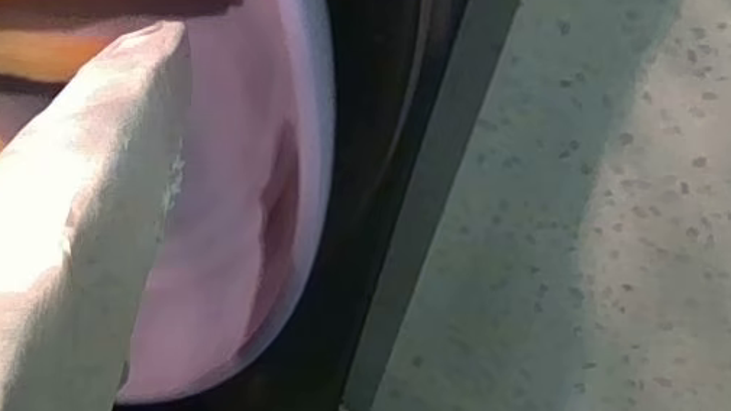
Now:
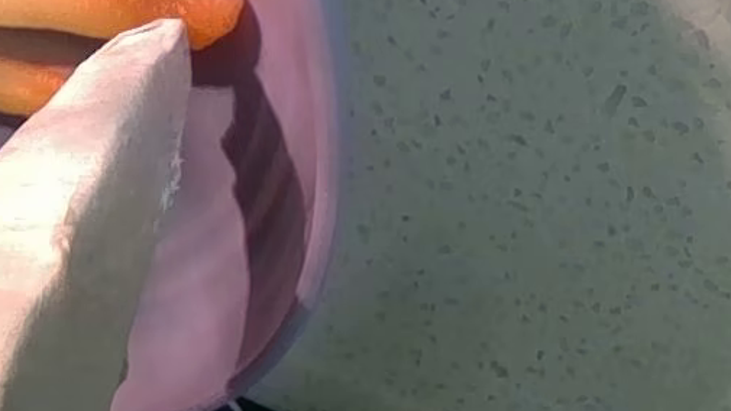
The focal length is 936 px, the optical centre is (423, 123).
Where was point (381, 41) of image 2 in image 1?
[640, 99]
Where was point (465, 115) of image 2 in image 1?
[723, 187]
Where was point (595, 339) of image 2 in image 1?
out of view
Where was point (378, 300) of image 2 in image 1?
[586, 372]
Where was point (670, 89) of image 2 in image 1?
out of view
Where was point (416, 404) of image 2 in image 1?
out of view
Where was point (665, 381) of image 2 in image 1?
out of view
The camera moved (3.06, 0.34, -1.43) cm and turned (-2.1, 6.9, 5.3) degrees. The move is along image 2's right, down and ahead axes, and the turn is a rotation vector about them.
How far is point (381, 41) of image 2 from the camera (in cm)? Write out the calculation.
Match in image 1: (640, 99)
Lens distortion: small
Without the rotation = (640, 99) rotated by (2.1, -6.9, -5.3) degrees = (520, 51)
Shift in x = 520 - 381 = 139 px
Pixels from centre = 520 - 423 = 97 px
Depth = (focal length · move right - pixels from centre · move ahead) / shift = (936 · 3.06 - 97 · (-1.43)) / 139 = (2864.16 - (-138.71)) / 139 = 3002.87 / 139 = 21.6 cm
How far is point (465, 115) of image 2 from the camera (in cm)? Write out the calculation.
Match in image 1: (723, 187)
Lens distortion: small
Without the rotation = (723, 187) rotated by (2.1, -6.9, -5.3) degrees = (605, 129)
Shift in x = 605 - 465 = 140 px
Pixels from centre = 605 - 423 = 182 px
Depth = (focal length · move right - pixels from centre · move ahead) / shift = (936 · 3.06 - 182 · (-1.43)) / 140 = (2864.16 - (-260.26)) / 140 = 3124.42 / 140 = 22.3 cm
